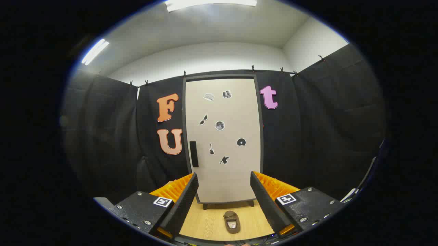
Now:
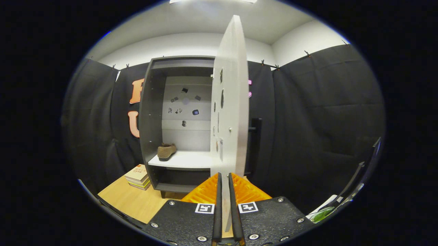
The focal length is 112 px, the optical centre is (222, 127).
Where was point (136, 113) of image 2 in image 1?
[167, 131]
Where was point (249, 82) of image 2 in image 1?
[273, 92]
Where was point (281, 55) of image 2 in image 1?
[295, 59]
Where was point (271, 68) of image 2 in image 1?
[290, 75]
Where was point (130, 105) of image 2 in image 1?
[159, 124]
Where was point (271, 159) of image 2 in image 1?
[299, 164]
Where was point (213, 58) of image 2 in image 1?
[247, 78]
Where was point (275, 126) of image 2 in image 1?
[301, 132]
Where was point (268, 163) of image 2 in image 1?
[297, 168]
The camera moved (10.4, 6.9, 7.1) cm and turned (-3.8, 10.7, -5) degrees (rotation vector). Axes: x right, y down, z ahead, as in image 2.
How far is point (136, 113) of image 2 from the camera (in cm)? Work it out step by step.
In image 1: (167, 131)
Lens distortion: too large to triangulate
Depth by eye ≈ 81.9 cm
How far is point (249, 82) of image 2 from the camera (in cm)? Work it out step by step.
In image 1: (273, 92)
Lens distortion: too large to triangulate
Depth by eye ≈ 97.2 cm
